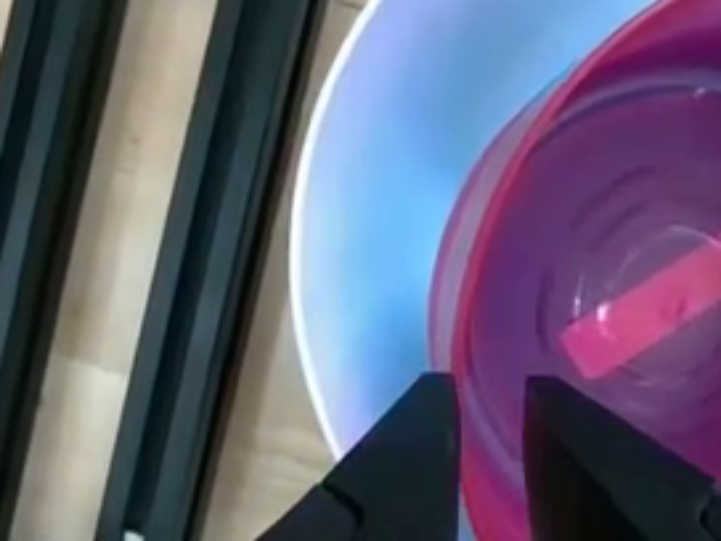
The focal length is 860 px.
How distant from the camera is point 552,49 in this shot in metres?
0.177

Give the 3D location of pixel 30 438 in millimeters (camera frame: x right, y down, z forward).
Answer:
(-90, 46, 238)

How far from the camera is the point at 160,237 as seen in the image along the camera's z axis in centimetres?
22.8

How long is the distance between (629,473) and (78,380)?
189 mm

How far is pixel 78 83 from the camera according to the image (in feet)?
0.737

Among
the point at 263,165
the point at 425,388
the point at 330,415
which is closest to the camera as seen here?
the point at 425,388

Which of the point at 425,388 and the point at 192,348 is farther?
the point at 192,348

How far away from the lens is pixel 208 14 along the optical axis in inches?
8.84

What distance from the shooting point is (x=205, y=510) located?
8.79 inches

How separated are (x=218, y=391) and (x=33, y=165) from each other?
74 millimetres

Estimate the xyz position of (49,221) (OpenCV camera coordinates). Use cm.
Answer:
(-8.1, -1.3, 22.7)

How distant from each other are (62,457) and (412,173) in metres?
0.131

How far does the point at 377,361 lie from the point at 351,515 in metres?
0.099

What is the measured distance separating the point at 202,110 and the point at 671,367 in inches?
4.82

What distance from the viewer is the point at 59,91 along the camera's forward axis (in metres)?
0.220

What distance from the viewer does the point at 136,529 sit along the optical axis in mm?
214

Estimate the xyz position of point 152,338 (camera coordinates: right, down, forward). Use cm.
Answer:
(-5.0, 1.6, 21.1)

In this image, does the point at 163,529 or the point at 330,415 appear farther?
the point at 163,529

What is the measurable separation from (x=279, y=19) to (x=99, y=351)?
9.9 centimetres

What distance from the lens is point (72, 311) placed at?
23.5cm

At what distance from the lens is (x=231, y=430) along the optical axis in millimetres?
223

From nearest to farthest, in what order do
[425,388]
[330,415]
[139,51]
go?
[425,388], [330,415], [139,51]

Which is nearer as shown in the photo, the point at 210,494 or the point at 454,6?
the point at 454,6
